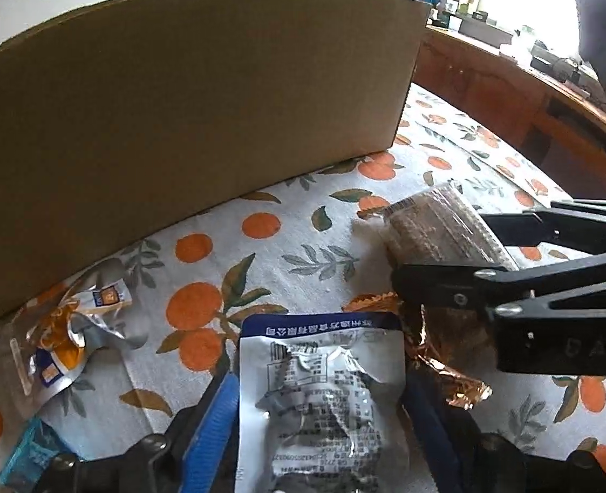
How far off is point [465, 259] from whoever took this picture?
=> 14.0 cm
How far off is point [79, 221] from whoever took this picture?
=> 13.2 cm
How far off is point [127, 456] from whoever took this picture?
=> 6.2 cm
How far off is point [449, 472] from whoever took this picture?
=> 5.9 cm
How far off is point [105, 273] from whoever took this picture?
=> 14.8 cm
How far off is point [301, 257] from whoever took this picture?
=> 16.6 cm
